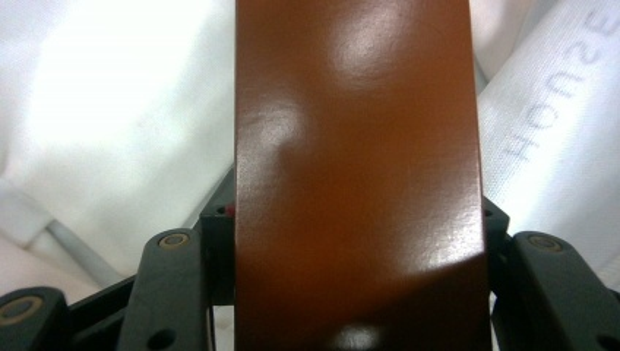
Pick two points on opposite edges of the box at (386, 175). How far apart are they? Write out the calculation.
Physical size ≈ 5.6 cm
Opposite edges: (237, 175), (480, 175)
Size in the image = 480 − 237 = 243 px
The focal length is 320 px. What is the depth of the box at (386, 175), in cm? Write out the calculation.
Depth = focal length × physical size ÷ size in the image = 320 × 5.6 ÷ 243 = 7.4 cm
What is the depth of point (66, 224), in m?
0.151
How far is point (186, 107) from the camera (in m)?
0.153
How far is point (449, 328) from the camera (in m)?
0.069
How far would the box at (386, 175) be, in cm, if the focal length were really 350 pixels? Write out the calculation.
Depth = focal length × physical size ÷ size in the image = 350 × 5.6 ÷ 243 = 8.1 cm
